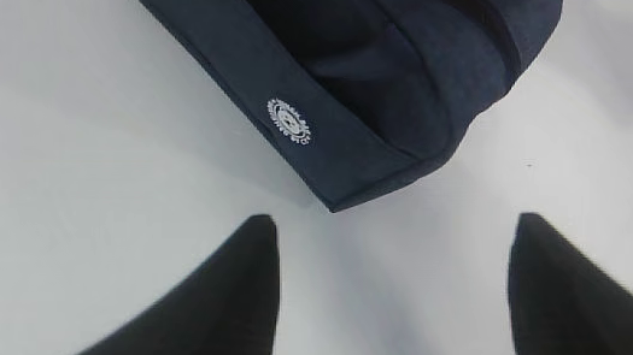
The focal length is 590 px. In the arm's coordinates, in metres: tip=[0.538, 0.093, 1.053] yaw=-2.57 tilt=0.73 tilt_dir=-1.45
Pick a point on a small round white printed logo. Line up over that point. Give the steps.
Small round white printed logo: at (288, 123)
Going straight down, the gripper lands at: (221, 262)
Gap right in the picture ≈ 0.024 m
Gap up in the picture ≈ 0.080 m
Picture right, in the arm's axes = (cos(yaw), sin(yaw)) = (cos(-2.57), sin(-2.57)) = (-0.841, -0.541)
Picture up, in the arm's axes = (-sin(yaw), cos(yaw)) = (0.541, -0.841)
Move = gap right * picture right + gap up * picture up = 0.024 * (-0.841, -0.541) + 0.080 * (0.541, -0.841) = (0.023, -0.080) m
New position = tip + move = (0.538, 0.093) + (0.023, -0.080) = (0.561, 0.013) m
Distance to move = sqrt(0.023^2 + (-0.080)^2) = 0.083 m
Lined up before moving (within 0.02 m)? 0.083 >= 0.02, so no
